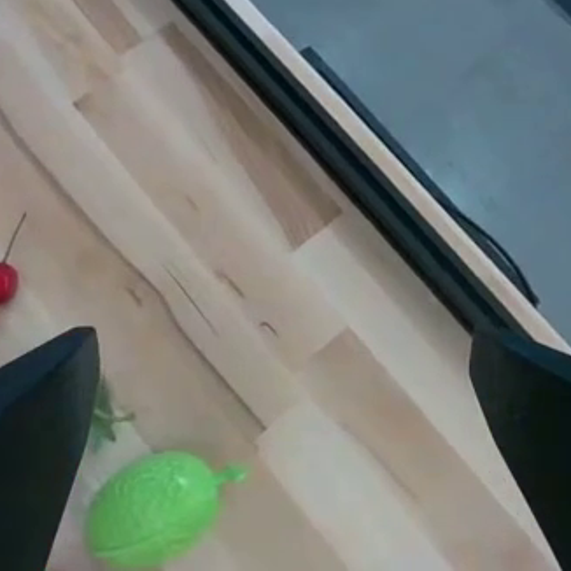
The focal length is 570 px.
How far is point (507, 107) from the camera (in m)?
1.332
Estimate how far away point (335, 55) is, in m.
1.342
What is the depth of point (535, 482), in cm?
9.0
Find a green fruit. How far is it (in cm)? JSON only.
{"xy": [155, 507], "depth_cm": 26.4}
